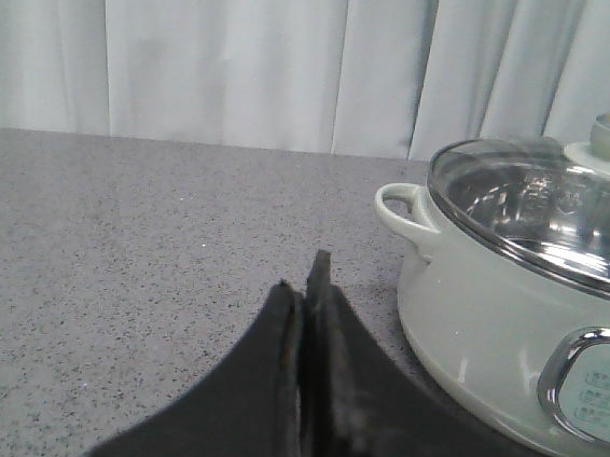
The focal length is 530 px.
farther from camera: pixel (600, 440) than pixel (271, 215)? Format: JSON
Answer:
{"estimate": false}
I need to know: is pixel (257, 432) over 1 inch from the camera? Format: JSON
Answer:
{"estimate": true}
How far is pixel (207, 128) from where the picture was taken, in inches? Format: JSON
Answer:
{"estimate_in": 29.7}
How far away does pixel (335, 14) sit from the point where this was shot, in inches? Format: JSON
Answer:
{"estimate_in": 26.3}
